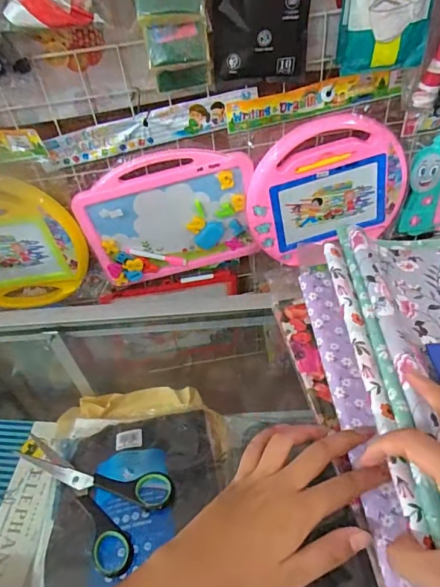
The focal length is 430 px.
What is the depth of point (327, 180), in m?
0.735
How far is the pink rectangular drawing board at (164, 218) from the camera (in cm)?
75.8
